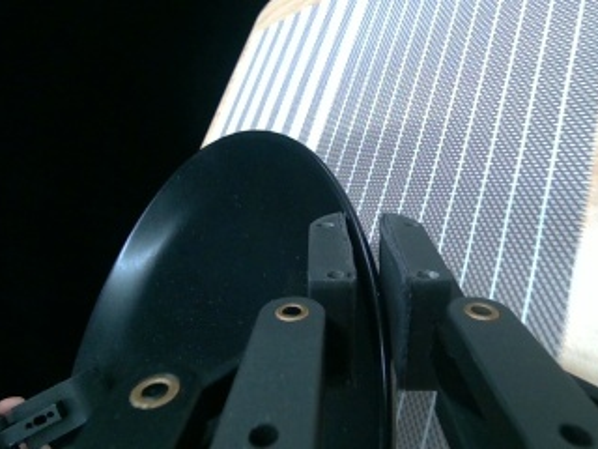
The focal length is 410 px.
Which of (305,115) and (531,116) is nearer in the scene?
(531,116)

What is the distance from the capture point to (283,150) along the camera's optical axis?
172 millimetres

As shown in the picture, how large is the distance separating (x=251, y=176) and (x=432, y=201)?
0.276ft

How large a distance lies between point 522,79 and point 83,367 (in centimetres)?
26.2

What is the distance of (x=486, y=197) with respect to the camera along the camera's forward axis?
0.529 feet

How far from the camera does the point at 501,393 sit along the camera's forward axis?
50 mm

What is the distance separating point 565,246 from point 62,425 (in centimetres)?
23.4

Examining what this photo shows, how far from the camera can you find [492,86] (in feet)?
0.589

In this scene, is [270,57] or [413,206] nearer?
[413,206]

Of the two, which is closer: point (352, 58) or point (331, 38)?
point (352, 58)

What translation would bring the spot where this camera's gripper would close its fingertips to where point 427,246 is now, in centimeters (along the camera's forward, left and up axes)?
(-2.5, -1.0, 0.2)

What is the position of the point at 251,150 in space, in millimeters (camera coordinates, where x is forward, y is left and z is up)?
(190, 22, 34)

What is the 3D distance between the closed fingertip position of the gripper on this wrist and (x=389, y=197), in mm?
94

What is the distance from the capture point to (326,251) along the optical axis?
8.6 centimetres

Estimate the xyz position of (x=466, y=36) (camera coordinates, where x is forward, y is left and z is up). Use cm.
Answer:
(20.3, -8.7, 9.7)

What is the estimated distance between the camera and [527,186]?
0.151m

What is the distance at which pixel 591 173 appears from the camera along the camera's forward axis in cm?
13.6

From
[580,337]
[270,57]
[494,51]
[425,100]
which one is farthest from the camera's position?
[270,57]

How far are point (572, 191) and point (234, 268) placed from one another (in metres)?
0.142

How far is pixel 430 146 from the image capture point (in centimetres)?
19.2

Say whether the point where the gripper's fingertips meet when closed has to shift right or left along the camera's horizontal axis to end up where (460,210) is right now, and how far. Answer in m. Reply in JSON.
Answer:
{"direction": "right", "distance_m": 0.051}

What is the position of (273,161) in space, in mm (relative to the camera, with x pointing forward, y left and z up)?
(179, 11, 27)

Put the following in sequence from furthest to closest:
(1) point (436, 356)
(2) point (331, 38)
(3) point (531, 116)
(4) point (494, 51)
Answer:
(2) point (331, 38), (4) point (494, 51), (3) point (531, 116), (1) point (436, 356)

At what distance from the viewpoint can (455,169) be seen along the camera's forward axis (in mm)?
178

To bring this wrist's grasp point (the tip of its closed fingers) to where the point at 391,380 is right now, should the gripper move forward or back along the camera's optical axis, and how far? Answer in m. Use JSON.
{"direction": "back", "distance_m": 0.028}

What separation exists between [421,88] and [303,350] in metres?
0.188

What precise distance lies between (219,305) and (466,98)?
0.499 ft
